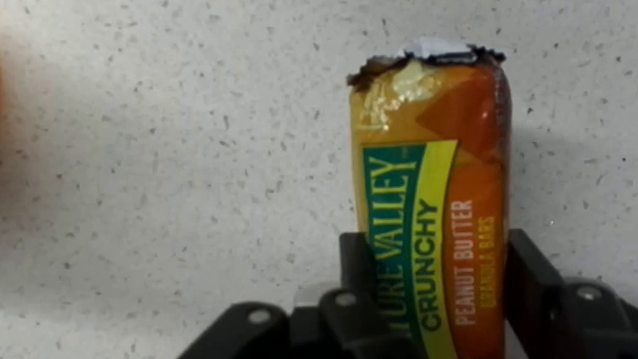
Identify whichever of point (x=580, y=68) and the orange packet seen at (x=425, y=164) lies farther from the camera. point (x=580, y=68)
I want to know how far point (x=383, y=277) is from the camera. 15.3 cm
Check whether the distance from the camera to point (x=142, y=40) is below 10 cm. no
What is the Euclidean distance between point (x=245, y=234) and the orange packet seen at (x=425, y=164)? 11.3 cm
